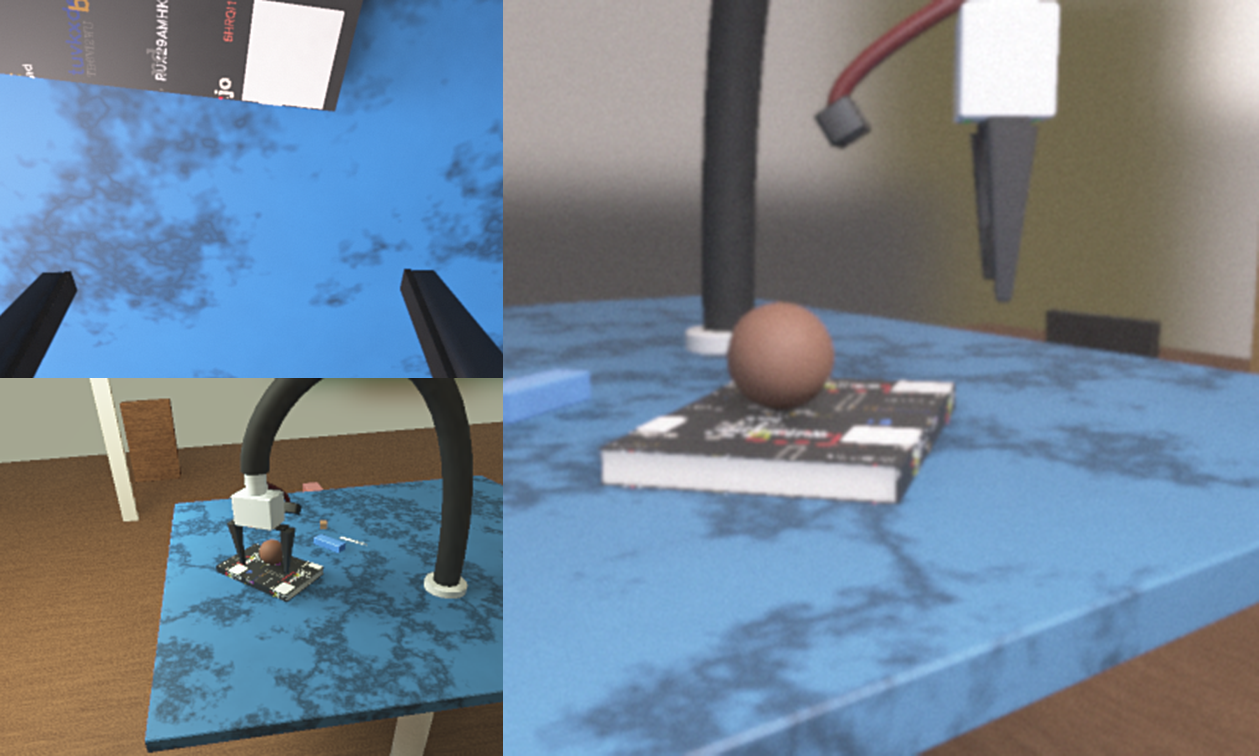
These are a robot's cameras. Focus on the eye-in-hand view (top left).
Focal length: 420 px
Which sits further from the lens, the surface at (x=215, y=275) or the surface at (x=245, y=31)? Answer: The surface at (x=215, y=275)
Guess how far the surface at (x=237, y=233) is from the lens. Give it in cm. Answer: 23.8 centimeters
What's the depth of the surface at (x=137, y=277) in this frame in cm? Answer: 25.4 centimeters
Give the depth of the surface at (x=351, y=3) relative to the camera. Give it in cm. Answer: 15.6 centimeters
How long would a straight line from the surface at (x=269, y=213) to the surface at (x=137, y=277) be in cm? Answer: 9.1 centimeters
